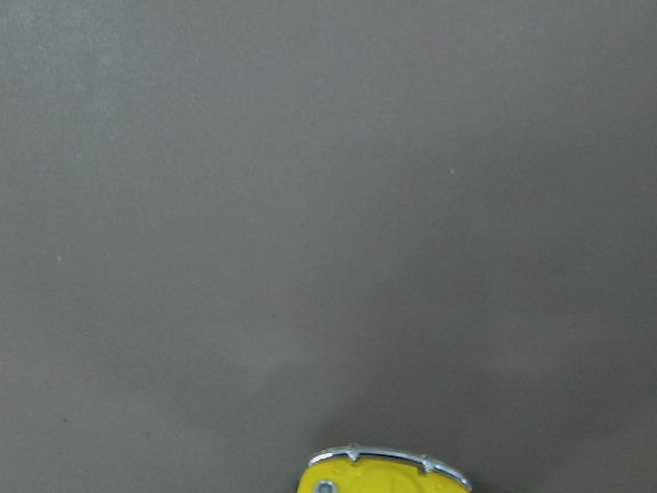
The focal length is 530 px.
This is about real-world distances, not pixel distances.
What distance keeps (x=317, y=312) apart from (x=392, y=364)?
2.9 cm

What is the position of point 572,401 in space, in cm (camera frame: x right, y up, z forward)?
(7.5, -4.7, 16.2)

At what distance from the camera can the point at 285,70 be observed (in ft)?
0.574

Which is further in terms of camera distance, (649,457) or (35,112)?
(35,112)

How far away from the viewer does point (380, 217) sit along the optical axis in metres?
0.169

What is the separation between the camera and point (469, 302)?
0.544 feet

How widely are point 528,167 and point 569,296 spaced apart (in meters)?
0.042

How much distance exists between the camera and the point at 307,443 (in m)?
0.166

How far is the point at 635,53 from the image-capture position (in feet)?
0.551

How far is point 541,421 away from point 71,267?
15.7 centimetres

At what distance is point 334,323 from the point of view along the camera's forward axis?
168 mm

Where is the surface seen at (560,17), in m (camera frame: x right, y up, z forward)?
(0.076, 0.075, 0.170)

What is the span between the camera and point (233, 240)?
17.2 centimetres

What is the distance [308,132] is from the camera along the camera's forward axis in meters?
0.173

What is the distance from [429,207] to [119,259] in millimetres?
102

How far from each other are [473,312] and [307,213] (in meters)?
0.061

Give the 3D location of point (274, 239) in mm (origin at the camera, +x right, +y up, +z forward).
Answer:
(-17, 2, 171)

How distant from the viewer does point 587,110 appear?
16.8 cm

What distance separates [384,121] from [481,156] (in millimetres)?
33
